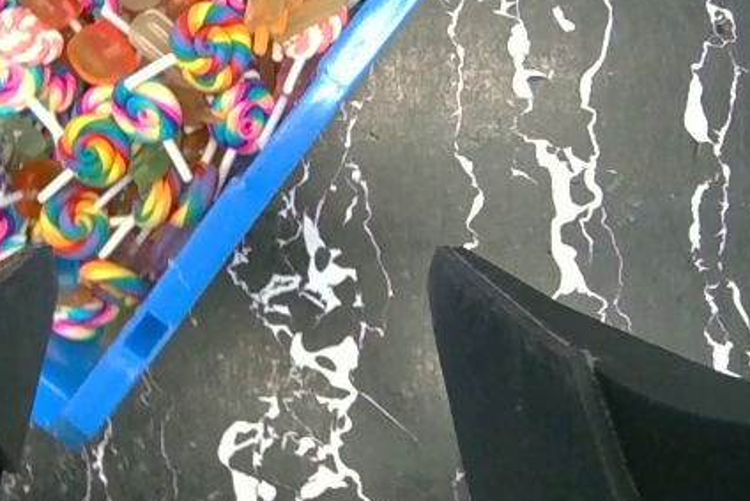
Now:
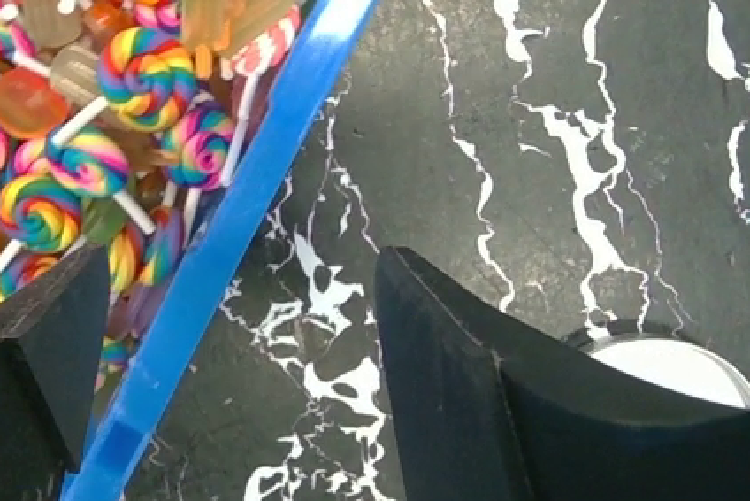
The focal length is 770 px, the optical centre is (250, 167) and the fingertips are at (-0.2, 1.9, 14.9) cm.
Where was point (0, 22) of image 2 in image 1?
out of view
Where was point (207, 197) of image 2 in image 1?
[240, 160]
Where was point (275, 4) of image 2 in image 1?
[328, 2]
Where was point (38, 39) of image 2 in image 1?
[123, 0]
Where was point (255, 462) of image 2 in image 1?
[235, 416]
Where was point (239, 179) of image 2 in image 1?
[268, 152]
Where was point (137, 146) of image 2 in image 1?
[192, 102]
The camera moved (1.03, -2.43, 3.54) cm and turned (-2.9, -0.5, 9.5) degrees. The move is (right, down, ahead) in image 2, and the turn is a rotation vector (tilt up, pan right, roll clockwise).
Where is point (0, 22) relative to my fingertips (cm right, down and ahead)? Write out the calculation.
Same point in image 1: out of view, so can't triangulate
Estimated depth: about 20.2 cm
Right of the camera = (x - centre x) * depth / focal length = (0 - 250) * 20.2 / 770 = -6.6 cm
Down from the camera = (y - centre y) * depth / focal length = (22 - 167) * 20.2 / 770 = -3.8 cm
Offset = (right, down, depth) - fingertips = (-6.6, -3.8, 20.2) - (-0.2, 1.9, 14.9) = (-6.4, -5.7, 5.3) cm
Between the fingers? no
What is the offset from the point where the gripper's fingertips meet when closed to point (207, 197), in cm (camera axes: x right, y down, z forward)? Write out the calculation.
Same point in image 1: (240, 160)
Lens distortion: small
Without the rotation = (240, 160) rotated by (2.9, 0.5, -9.5) degrees = (242, 122)
Disparity in y = 122 - 197 = -75 px
Pixels from centre = 122 - 167 = -45 px
Depth = (focal length * move down - pixels from centre * move ahead) / disparity = (770 * (-2.43) - (-45) * 3.54) / (-75) = (-1871.1 - (-159.3)) / (-75) = -1711.8 / (-75) = 22.8 cm
Right of the camera = (x - centre x) * depth / focal length = (207 - 250) * 22.8 / 770 = -1.3 cm
Down from the camera = (y - centre y) * depth / focal length = (197 - 167) * 22.8 / 770 = 0.9 cm
Offset = (right, down, depth) - fingertips = (-1.3, 0.9, 22.8) - (-0.2, 1.9, 14.9) = (-1.1, -1.0, 7.9) cm
Between the fingers? no
